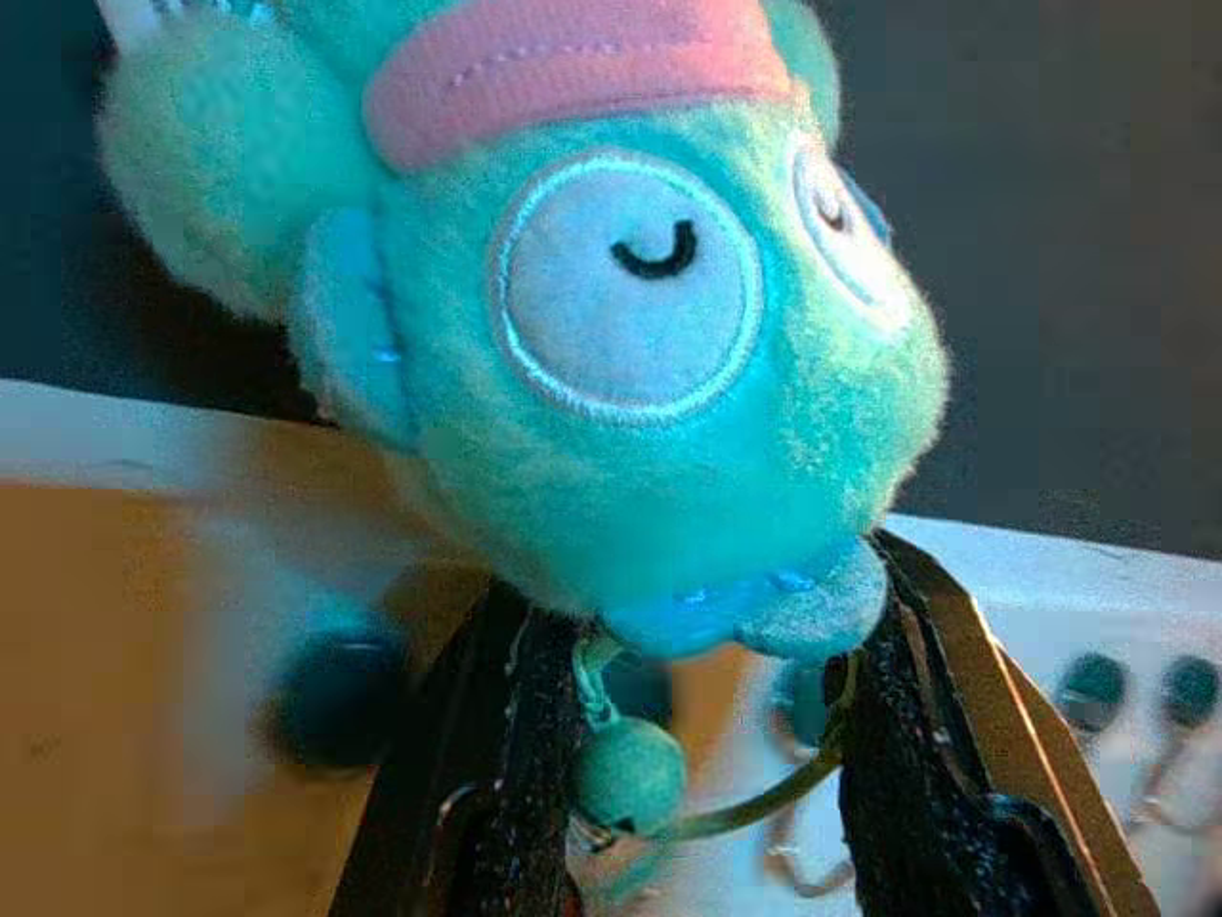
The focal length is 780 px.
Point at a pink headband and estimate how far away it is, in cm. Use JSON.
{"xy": [489, 67], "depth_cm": 6.5}
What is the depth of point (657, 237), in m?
0.07
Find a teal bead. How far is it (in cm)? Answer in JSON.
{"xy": [631, 774], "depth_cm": 9.0}
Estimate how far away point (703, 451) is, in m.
0.07
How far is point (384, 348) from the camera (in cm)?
6.8
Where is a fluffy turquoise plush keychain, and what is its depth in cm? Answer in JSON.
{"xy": [562, 247], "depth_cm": 6.5}
